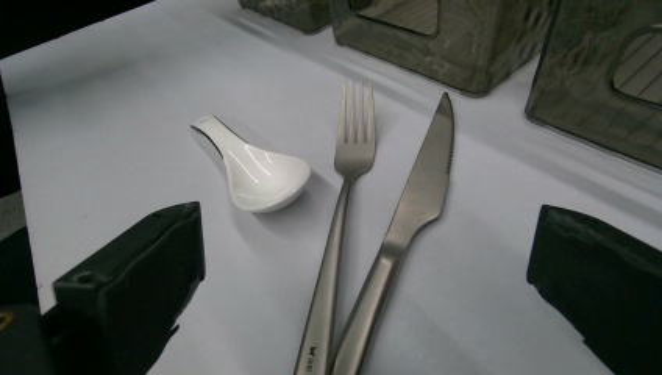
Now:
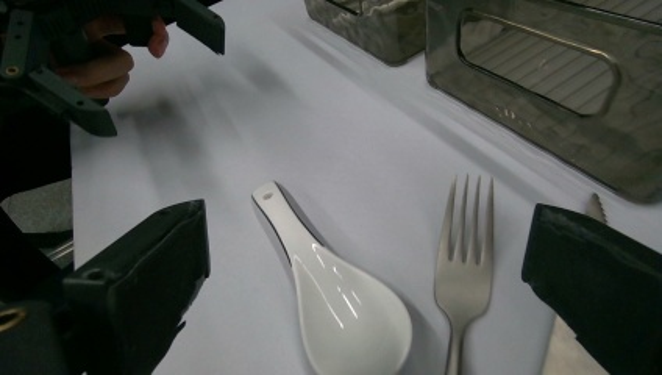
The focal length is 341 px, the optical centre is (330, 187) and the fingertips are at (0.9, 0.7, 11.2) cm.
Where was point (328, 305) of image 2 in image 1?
[249, 174]
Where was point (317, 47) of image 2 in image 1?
[248, 27]
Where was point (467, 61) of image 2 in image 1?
[359, 15]
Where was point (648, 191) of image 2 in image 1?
[481, 88]
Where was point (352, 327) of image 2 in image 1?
[265, 180]
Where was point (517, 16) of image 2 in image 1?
out of view
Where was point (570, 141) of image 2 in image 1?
[429, 60]
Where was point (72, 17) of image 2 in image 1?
out of view
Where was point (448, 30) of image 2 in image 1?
out of view
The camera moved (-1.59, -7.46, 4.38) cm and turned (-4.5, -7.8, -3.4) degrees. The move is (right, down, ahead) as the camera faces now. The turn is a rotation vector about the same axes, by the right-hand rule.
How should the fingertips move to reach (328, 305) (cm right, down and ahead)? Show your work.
In image 1: (249, 174)
Lens distortion: small
Corrected for the turn = (249, 174) rotated by (4.5, 7.8, 3.4) degrees = (298, 144)
Shift in y = 144 - 305 = -161 px
Pixels from centre = 144 - 187 = -43 px
Depth = (focal length * move down - pixels from centre * move ahead) / shift = (341 * (-7.46) - (-43) * 4.38) / (-161) = (-2543.86 - (-188.34)) / (-161) = -2355.52 / (-161) = 14.6 cm
Right of the camera = (x - centre x) * depth / focal length = (328 - 330) * 14.6 / 341 = -0.1 cm
Down from the camera = (y - centre y) * depth / focal length = (305 - 187) * 14.6 / 341 = 5.1 cm
From the fingertips = (right, down, depth) - fingertips = (-0.1, 5.1, 14.6) - (0.9, 0.7, 11.2) = (-1.0, 4.4, 3.4) cm
Between the fingers? no
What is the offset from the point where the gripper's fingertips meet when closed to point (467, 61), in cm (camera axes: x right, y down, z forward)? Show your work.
In image 1: (359, 15)
Lens distortion: small
Corrected for the turn = (359, 15) rotated by (4.5, 7.8, 3.4) degrees = (421, -21)
Shift in y = -21 - 61 = -82 px
Pixels from centre = -21 - 187 = -208 px
Depth = (focal length * move down - pixels from centre * move ahead) / shift = (341 * (-7.46) - (-208) * 4.38) / (-82) = (-2543.86 - (-911.04)) / (-82) = -1632.82 / (-82) = 19.9 cm
Right of the camera = (x - centre x) * depth / focal length = (467 - 330) * 19.9 / 341 = 8.0 cm
Down from the camera = (y - centre y) * depth / focal length = (61 - 187) * 19.9 / 341 = -7.4 cm
From the fingertips = (right, down, depth) - fingertips = (8.0, -7.4, 19.9) - (0.9, 0.7, 11.2) = (7.1, -8.1, 8.7) cm
Between the fingers? no
